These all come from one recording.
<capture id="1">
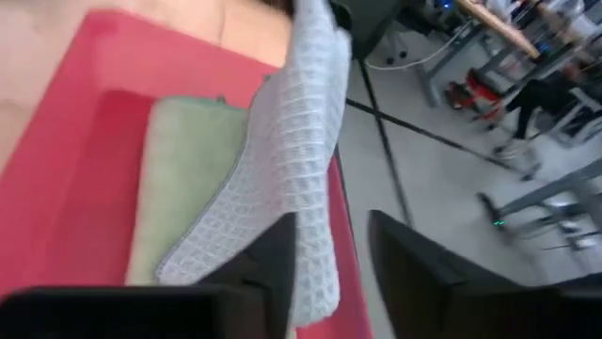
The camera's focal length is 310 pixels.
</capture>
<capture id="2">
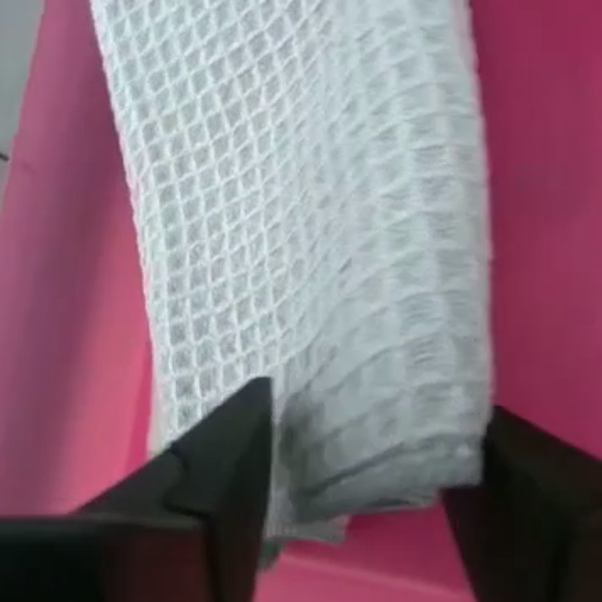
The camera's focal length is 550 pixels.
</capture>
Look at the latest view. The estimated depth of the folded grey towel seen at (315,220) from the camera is 0.11 meters.
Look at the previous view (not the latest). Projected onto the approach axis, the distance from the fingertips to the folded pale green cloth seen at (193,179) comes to 0.08 meters.
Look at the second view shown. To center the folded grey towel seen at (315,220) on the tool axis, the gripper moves 0.01 meters left and 0.03 meters up.
